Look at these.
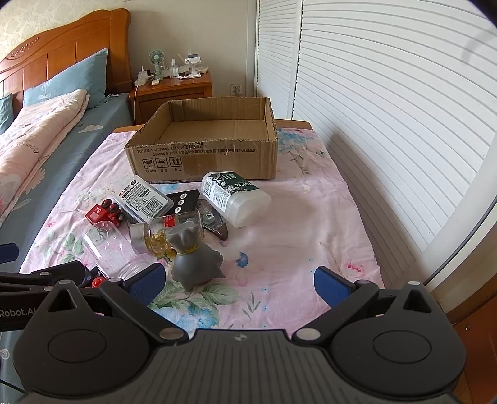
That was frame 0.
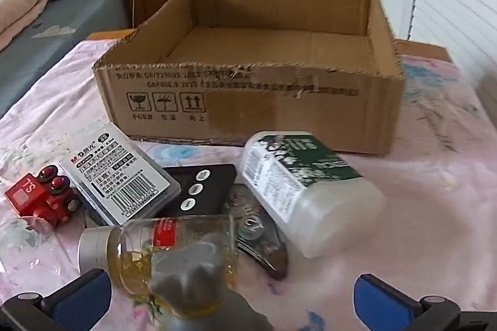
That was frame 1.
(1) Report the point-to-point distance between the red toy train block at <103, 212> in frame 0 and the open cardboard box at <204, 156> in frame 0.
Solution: 180 mm.
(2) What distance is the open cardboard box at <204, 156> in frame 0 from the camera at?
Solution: 353 mm.
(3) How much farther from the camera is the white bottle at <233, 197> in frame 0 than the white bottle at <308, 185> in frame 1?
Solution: 75 mm.
